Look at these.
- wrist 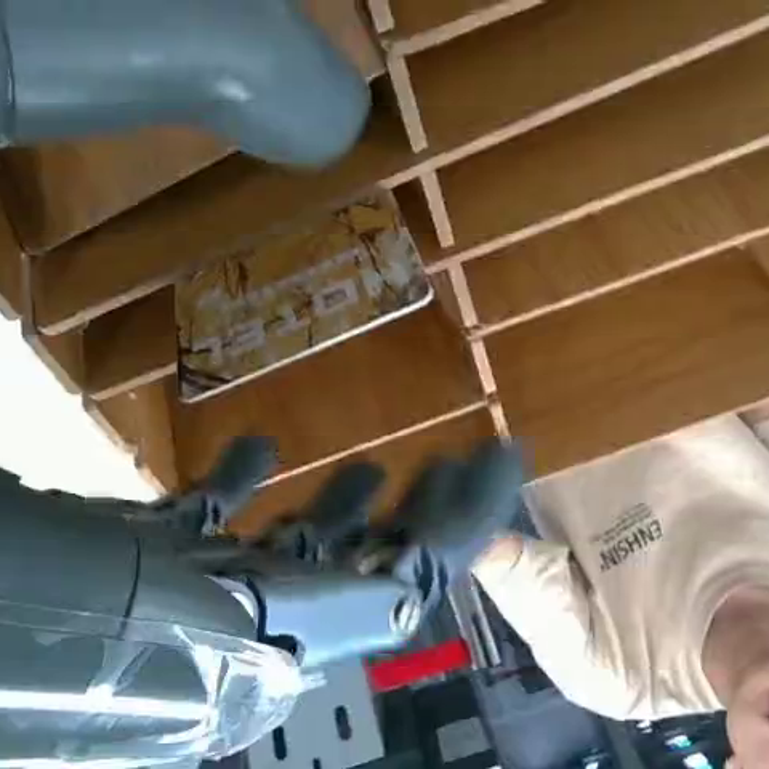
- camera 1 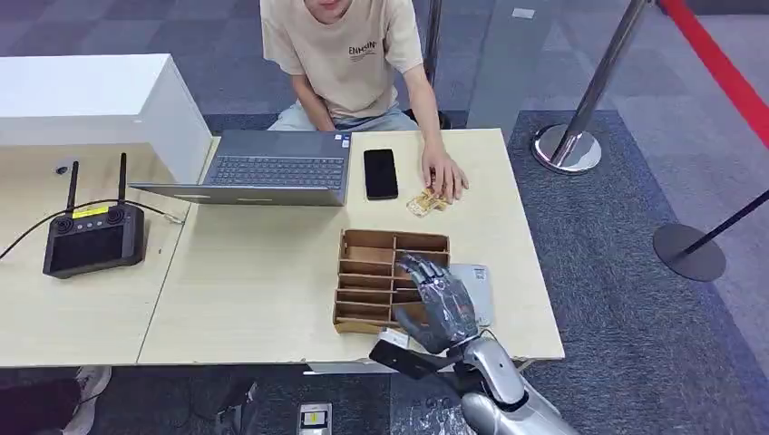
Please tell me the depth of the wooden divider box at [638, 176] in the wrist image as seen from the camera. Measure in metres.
About 0.164 m
